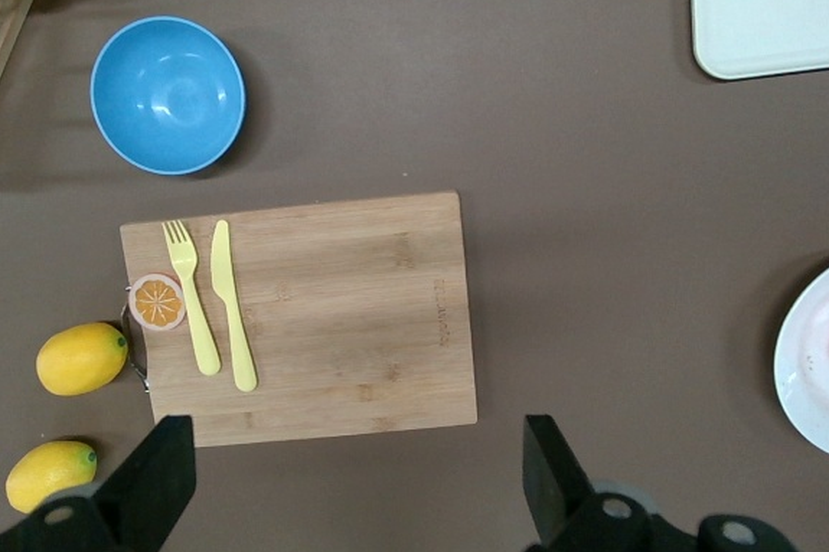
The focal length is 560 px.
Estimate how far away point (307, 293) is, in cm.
54.7
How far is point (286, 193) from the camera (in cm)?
54.6
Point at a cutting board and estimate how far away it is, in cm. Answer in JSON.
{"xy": [353, 286], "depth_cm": 54.6}
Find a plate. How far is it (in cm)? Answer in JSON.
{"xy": [812, 375], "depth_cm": 55.7}
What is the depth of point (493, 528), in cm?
59.2
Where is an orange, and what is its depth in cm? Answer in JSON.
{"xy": [154, 297], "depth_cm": 54.6}
